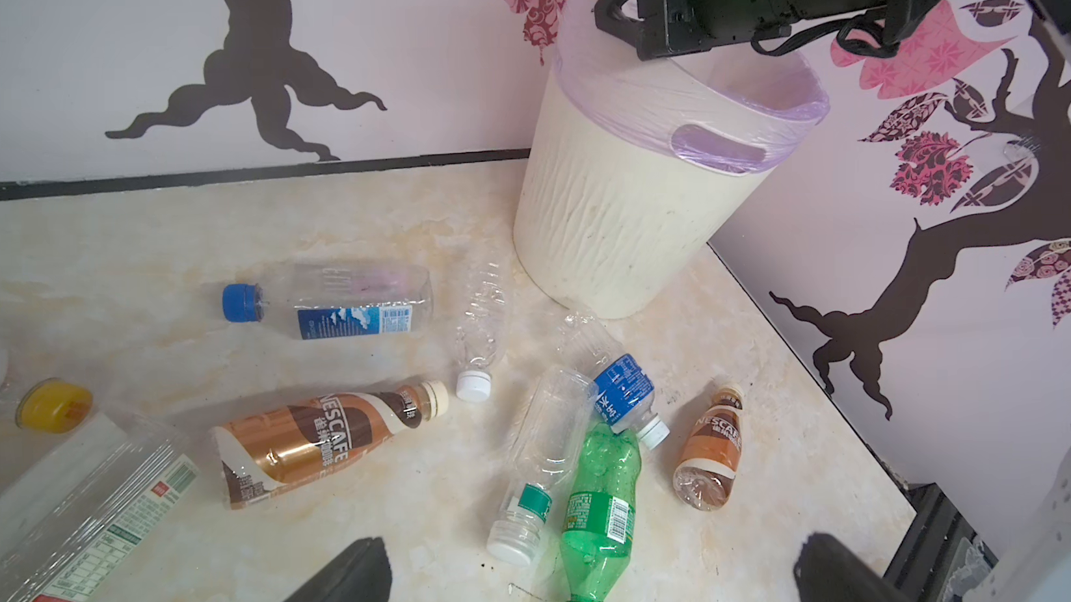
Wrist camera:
Q: Which is closer: the green bottle at (600,504), the short brown-labelled bottle at (710,450)?
A: green bottle
Q: Which is closer: the blue-labelled bottle at (625,396), the blue-capped bottle at (337,309)?
A: blue-capped bottle
Q: Which is closer: the long brown-labelled bottle at (322,444), the bin?
A: long brown-labelled bottle
Q: Longest visible extent of the short brown-labelled bottle at (710,450) (inches)? Just the number.
A: 5.9
Q: Does the short brown-labelled bottle at (710,450) measure wider than 3in across?
A: no
Q: What's the long brown-labelled bottle at (322,444)'s width (inches)? Just the number.
A: 2.1
